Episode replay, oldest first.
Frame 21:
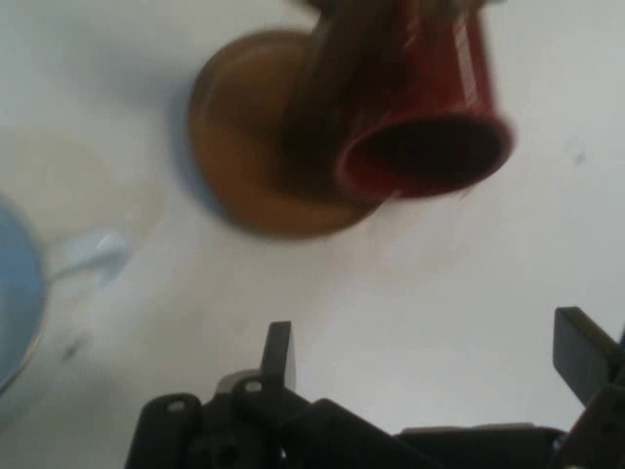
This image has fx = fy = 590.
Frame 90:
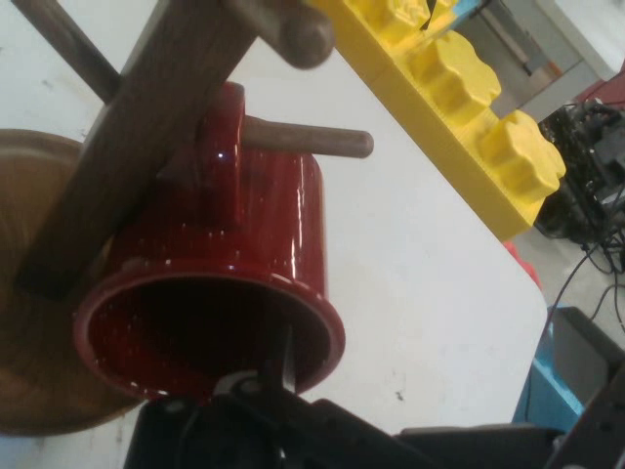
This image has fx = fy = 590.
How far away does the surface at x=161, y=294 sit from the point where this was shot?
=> It's 27.5 cm away.
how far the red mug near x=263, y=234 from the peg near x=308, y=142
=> I get 3.7 cm.
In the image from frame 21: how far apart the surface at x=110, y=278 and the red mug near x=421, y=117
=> approx 20.1 cm
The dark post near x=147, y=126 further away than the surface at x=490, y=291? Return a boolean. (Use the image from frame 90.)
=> false
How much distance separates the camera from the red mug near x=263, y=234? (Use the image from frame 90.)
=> The depth is 20.6 cm.
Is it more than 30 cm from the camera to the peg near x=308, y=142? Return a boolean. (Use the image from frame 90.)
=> false
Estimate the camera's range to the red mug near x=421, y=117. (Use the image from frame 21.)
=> It's roughly 28.9 cm from the lens.
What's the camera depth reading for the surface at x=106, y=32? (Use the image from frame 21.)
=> Estimated at 39.6 cm.
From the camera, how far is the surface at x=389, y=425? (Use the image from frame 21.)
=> Approximately 36.9 cm.
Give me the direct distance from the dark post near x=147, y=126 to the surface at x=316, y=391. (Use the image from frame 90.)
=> About 21.6 cm, straight-line.
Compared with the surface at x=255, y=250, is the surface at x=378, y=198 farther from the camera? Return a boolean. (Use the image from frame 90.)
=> true
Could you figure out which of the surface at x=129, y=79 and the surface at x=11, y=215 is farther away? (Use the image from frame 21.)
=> The surface at x=129, y=79 sits farther back.
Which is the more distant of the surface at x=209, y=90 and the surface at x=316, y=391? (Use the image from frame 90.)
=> The surface at x=316, y=391 is more distant.
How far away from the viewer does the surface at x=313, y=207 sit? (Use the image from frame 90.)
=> 24.1 cm or so.
